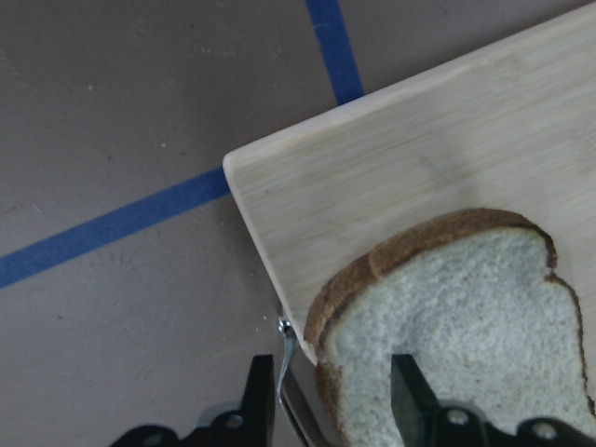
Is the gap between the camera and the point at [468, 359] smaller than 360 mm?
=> Yes.
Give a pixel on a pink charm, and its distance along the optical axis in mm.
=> I don't see any pink charm in this image.
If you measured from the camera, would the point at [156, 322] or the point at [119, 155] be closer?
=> The point at [119, 155] is the nearer one.
